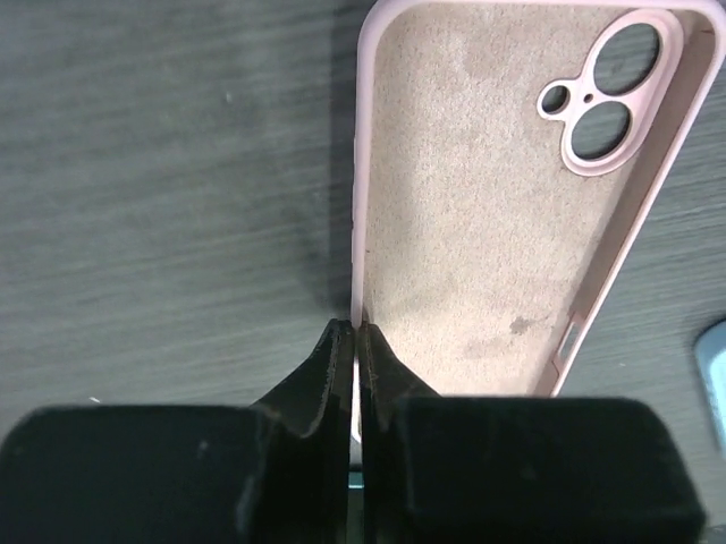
What's the camera depth reading for the spot at pixel (431,406)?
a. 16 cm b. 3 cm c. 7 cm
b.
What's the camera depth reading for the spot at pixel (601,101)?
a. 11 cm b. 6 cm
a.
What's the camera depth reading for the spot at pixel (555,492)?
a. 3 cm b. 6 cm
a.
What's the camera depth reading for the spot at pixel (709,124)?
a. 22 cm b. 12 cm
b.
What's the camera depth reading for the spot at pixel (91,290)?
a. 14 cm b. 8 cm c. 3 cm d. 5 cm
a.
What's the camera depth reading for the spot at pixel (496,187)?
a. 8 cm b. 13 cm
b.
